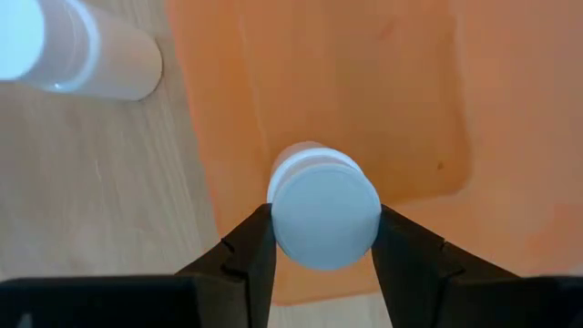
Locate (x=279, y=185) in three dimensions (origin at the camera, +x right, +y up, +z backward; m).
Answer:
(-0.005, -0.007, -0.098)

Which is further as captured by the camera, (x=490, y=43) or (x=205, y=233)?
(x=205, y=233)

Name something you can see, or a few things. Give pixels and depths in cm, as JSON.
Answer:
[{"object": "white pill bottle", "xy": [323, 217], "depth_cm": 9.3}]

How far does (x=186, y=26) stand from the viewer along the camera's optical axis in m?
0.160

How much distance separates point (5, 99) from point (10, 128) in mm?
17

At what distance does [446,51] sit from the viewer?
0.150 m

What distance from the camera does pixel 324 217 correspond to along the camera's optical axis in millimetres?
93

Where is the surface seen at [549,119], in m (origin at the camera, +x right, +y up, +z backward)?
(0.133, 0.023, -0.151)

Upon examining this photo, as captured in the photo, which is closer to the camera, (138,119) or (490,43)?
(490,43)

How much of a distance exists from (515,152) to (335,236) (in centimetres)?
12.4

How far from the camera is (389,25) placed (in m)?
0.151

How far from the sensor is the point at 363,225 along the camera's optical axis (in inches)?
3.66

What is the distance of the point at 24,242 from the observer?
0.627ft

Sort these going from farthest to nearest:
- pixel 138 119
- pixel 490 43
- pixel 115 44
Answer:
pixel 138 119
pixel 490 43
pixel 115 44

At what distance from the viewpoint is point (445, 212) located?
0.536 ft

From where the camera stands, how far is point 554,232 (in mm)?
160

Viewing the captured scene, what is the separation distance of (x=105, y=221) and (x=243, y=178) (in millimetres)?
95

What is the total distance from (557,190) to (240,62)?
184mm
